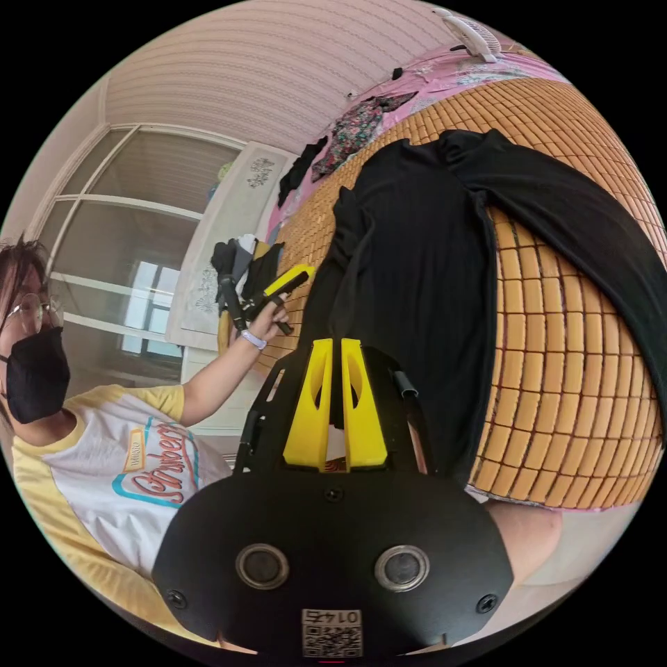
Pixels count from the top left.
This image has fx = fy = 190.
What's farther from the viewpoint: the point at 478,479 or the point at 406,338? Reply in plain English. Comparing how far the point at 478,479 and the point at 406,338 are from the camera, the farther is the point at 406,338.
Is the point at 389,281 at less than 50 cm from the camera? Yes.
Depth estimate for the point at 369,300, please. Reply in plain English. The distance between the lens and the point at 369,300 is 32.8 cm.
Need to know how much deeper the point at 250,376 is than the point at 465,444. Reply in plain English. The depth of the point at 250,376 exceeds that of the point at 465,444 by 127.7 cm.
